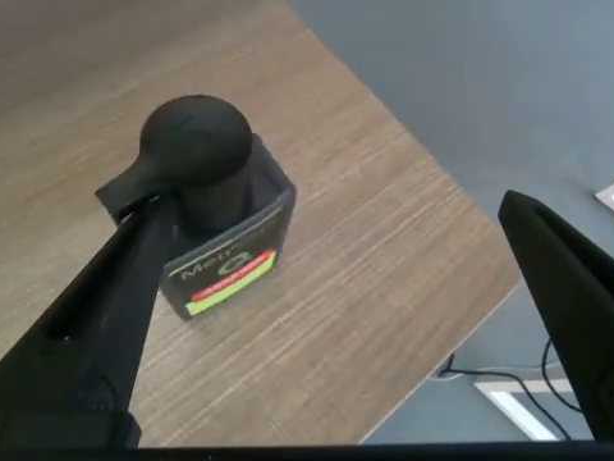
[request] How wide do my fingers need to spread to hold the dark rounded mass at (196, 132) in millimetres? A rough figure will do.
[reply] 30
